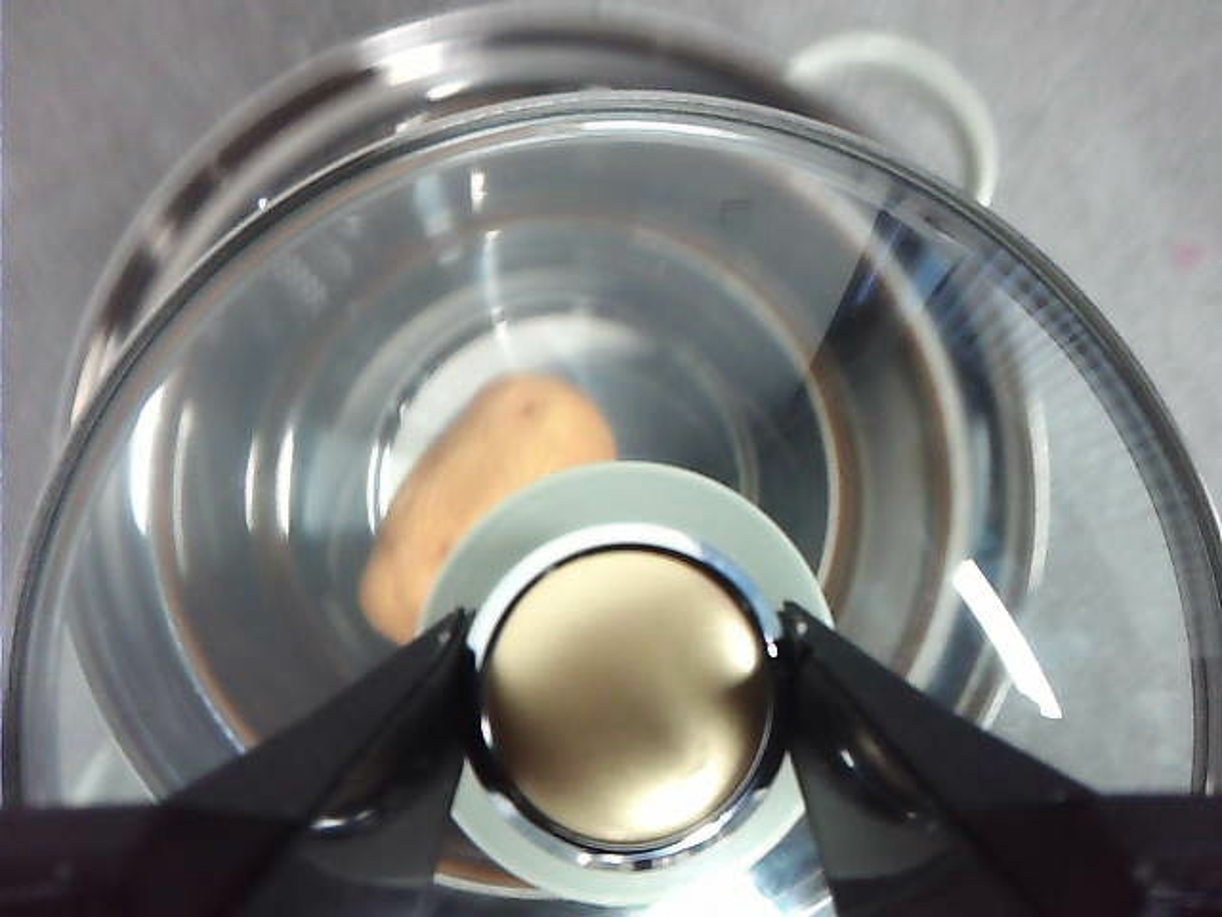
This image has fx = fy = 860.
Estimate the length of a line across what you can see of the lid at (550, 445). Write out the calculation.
True size ≈ 20.8 cm
Edge pixels: (67, 452), (1177, 438)
Size in the image = sqrt((1177 - 67)^2 + (452 - 438)^2) = 1110 px
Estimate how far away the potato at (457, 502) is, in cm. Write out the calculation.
True size ≈ 9.1 cm
Edge pixels: (359, 590), (581, 393)
Size in the image = sqrt((581 - 359)^2 + (590 - 393)^2) = 297 px
Depth = focal length * true size / size in the image = 860 * 9.1 / 297 = 26.4 cm
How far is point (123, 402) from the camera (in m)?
0.162
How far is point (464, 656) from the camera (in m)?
0.113
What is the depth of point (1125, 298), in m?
0.376
